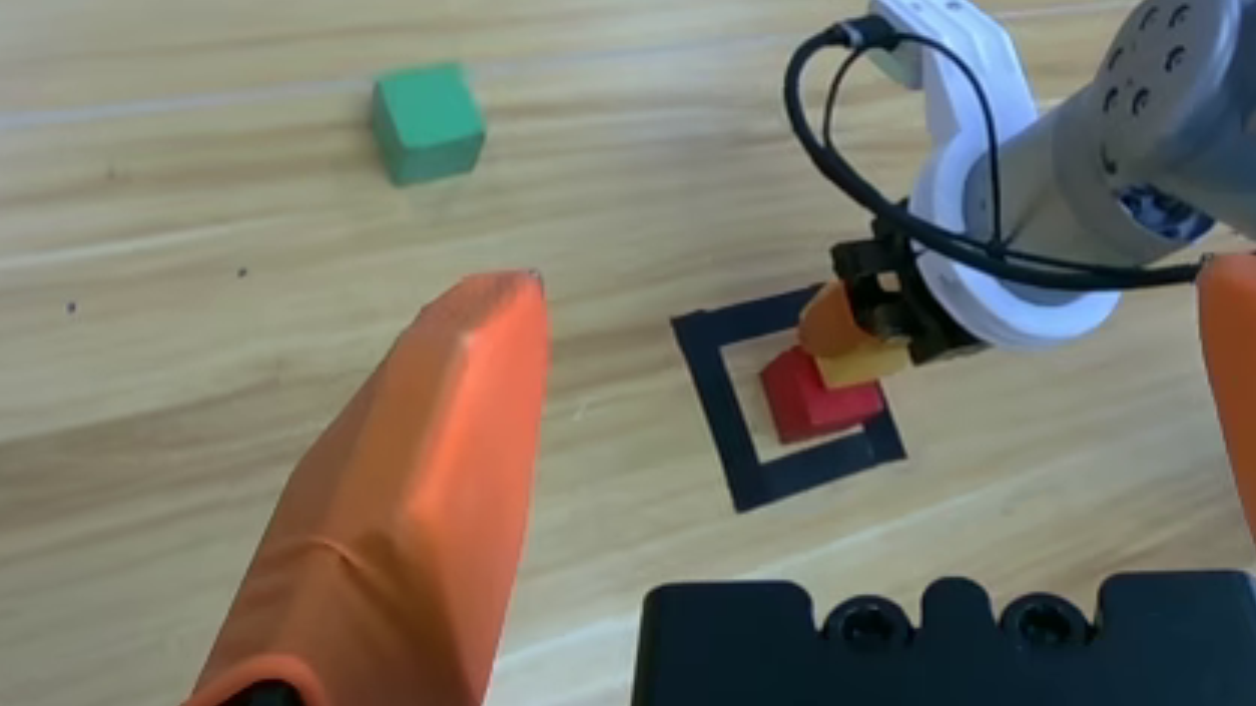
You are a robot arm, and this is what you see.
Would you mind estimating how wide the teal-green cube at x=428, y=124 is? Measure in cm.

Approximately 4.6 centimetres.

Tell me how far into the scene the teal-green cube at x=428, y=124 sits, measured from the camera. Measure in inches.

The teal-green cube at x=428, y=124 sits about 21.4 inches away.

